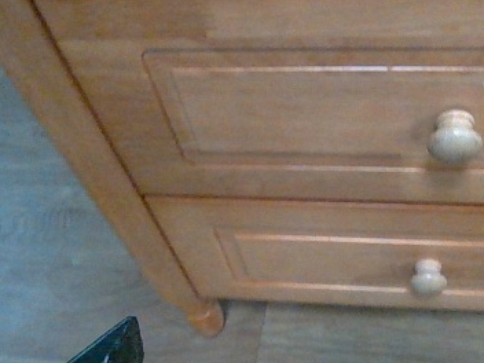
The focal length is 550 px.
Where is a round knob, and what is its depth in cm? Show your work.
Pixel: (455, 143)
Edge pixels: (448, 162), (467, 112)
Apparent size = √((467 - 448)² + (162 - 112)²) = 53 px
Real size ≈ 2.5 cm
Depth = focal length · real size / apparent size = 550 · 2.5 / 53 = 25.9 cm
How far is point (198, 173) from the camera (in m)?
0.32
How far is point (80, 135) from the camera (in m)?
0.30
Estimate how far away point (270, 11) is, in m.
0.23
